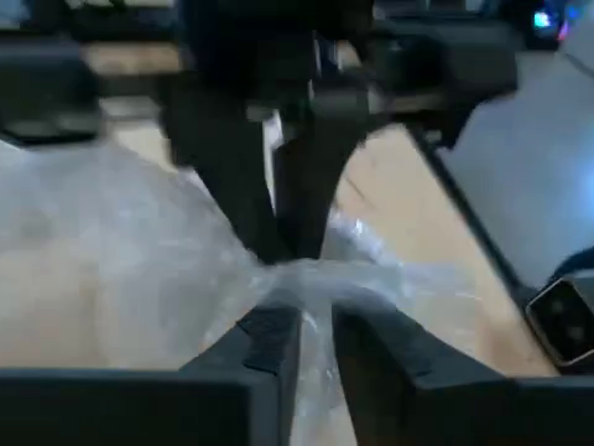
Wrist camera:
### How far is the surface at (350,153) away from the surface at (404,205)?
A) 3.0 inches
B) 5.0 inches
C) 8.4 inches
C

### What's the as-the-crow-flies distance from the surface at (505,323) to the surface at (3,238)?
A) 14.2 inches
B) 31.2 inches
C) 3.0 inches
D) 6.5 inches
A

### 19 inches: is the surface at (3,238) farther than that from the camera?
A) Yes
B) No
B

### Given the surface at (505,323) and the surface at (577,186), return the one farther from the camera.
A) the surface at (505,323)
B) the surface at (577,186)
B

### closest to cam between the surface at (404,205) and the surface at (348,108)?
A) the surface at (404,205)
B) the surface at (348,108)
B

